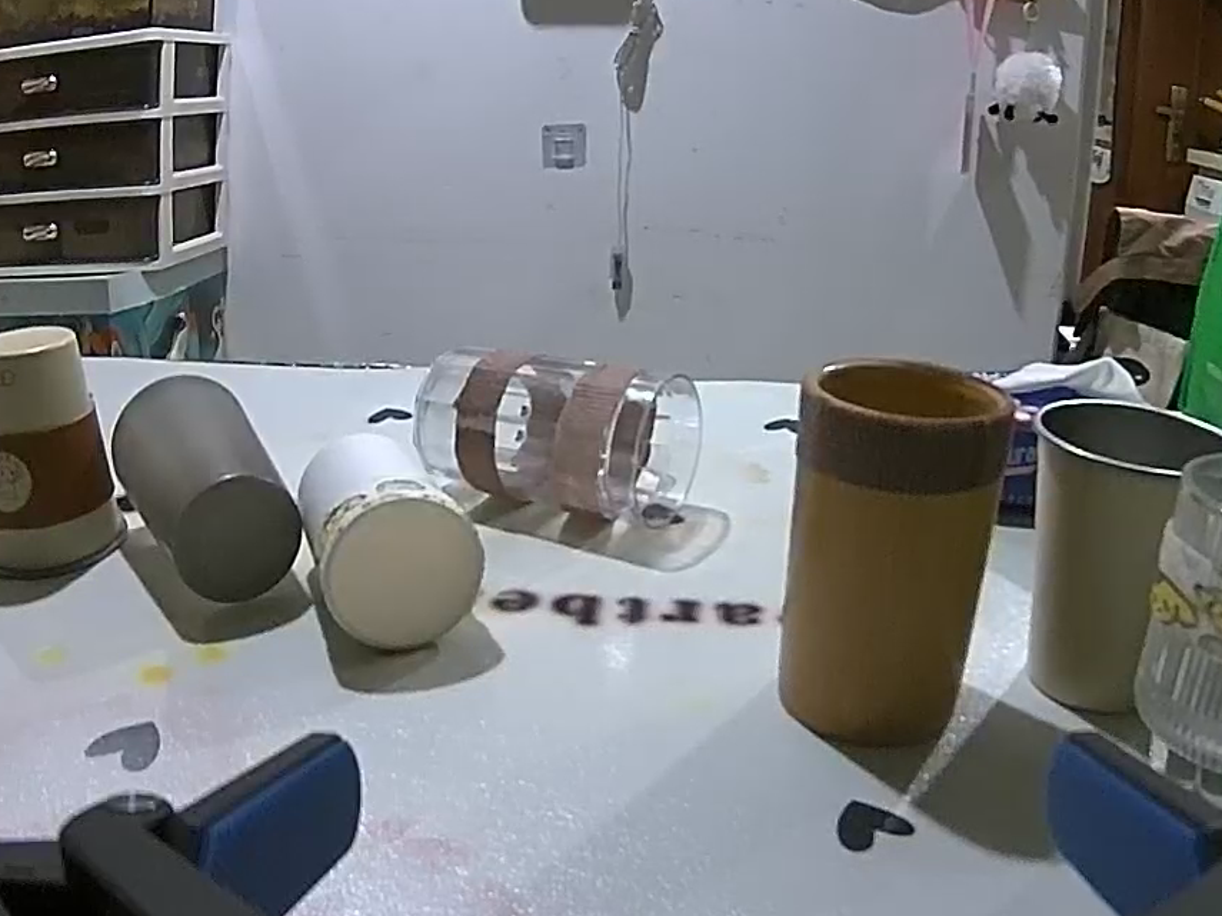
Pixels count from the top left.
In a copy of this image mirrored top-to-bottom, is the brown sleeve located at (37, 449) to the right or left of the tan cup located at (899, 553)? left
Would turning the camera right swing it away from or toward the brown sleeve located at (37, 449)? away from
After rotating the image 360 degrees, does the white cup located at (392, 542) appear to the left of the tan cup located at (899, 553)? yes
